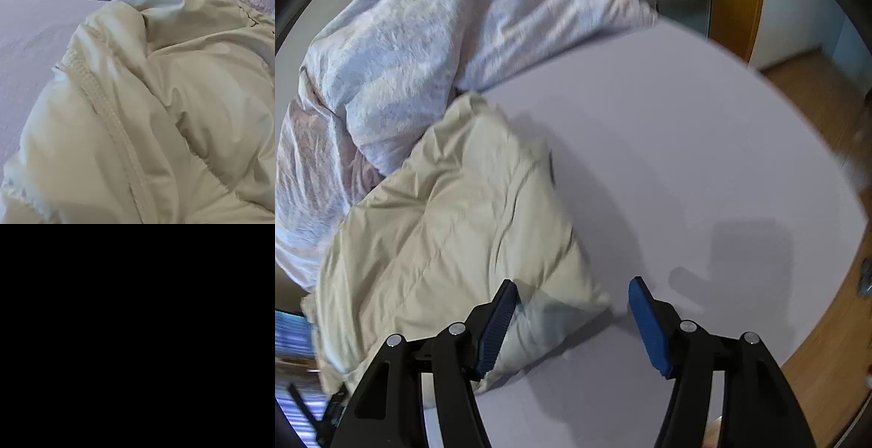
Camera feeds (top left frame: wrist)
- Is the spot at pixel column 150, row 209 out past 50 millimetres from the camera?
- Yes.
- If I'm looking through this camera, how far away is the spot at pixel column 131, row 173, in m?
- Around 0.093 metres.
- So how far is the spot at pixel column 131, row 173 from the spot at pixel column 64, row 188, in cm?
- Roughly 2.8 centimetres in a straight line.
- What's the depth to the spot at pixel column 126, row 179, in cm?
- The spot at pixel column 126, row 179 sits about 9.0 centimetres away.
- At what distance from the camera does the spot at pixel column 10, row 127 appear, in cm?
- I'd say 20.5 centimetres.
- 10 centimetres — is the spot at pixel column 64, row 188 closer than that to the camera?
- Yes.
